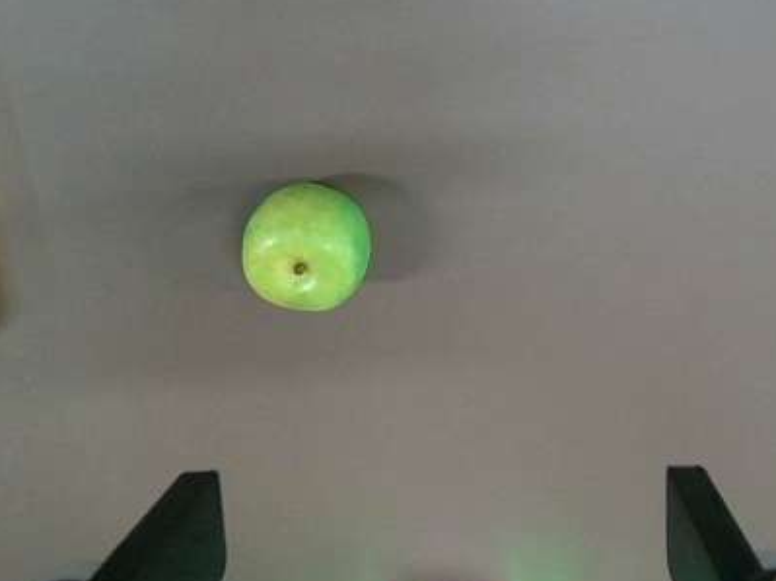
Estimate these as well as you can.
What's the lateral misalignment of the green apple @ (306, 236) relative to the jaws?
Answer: 10 cm left.
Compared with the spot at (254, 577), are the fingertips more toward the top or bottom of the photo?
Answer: Top.
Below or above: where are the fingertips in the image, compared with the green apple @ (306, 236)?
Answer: Below.
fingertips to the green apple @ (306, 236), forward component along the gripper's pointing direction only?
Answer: Roughly 30 cm.
